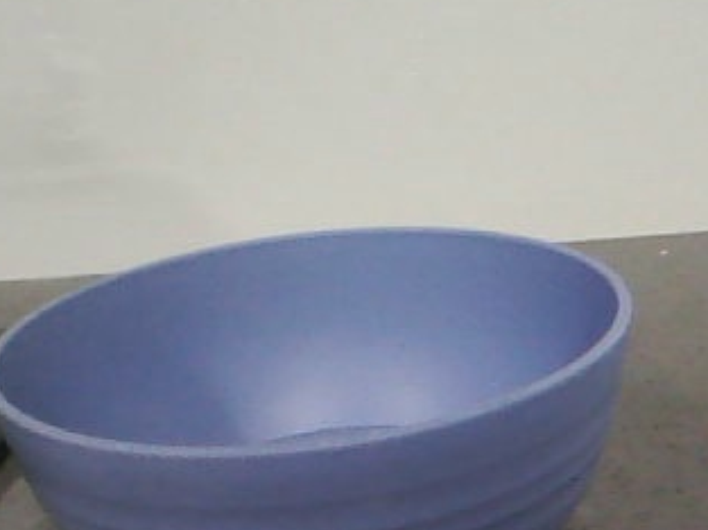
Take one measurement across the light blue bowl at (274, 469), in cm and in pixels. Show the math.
True size ~ 12.0 cm
Edge pixels: (37, 491), (619, 381)
Apparent size = sqrt((619 - 37)**2 + (491 - 381)**2) = 592 px
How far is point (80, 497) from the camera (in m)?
0.21
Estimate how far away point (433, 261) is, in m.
0.33
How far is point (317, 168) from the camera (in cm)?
57.2
